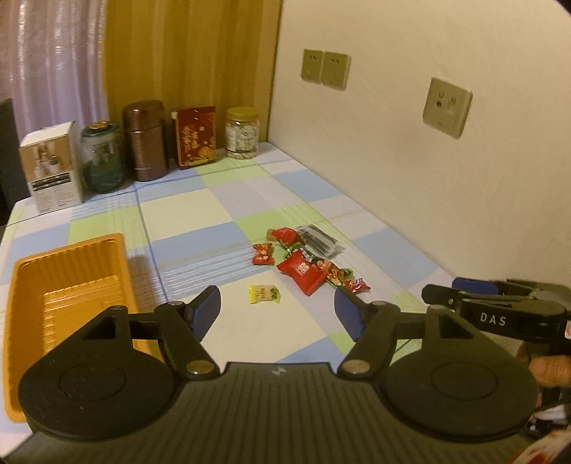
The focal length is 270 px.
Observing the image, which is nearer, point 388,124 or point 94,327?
point 94,327

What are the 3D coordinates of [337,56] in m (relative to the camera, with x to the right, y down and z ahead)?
(0.142, -0.402, 0.532)

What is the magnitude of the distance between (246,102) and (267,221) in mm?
449

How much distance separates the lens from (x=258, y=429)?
0.04 meters

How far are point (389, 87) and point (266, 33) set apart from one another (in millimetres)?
444

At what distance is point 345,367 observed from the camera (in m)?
0.06

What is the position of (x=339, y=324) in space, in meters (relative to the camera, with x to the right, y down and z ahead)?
(0.088, 0.141, 0.355)

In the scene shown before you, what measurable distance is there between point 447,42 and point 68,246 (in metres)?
0.72

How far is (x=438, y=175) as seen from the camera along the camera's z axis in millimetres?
431

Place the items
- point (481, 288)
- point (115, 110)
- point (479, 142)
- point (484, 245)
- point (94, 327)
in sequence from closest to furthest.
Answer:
point (94, 327)
point (481, 288)
point (479, 142)
point (484, 245)
point (115, 110)

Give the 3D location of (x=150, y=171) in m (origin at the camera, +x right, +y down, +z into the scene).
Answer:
(-0.325, -0.136, 0.615)

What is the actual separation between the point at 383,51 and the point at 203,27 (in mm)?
470

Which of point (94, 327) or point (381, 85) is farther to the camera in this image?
point (381, 85)

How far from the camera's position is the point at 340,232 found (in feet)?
1.74

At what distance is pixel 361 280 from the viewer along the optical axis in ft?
1.33

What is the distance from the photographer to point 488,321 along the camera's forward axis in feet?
0.43

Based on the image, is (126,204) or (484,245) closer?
(484,245)

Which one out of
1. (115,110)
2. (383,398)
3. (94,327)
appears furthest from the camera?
(115,110)

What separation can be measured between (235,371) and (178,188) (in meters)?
0.61

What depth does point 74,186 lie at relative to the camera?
0.48 m

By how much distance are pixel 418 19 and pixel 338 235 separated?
0.47 metres

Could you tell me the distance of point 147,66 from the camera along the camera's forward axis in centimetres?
53.7

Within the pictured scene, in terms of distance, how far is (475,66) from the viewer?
11.45 inches
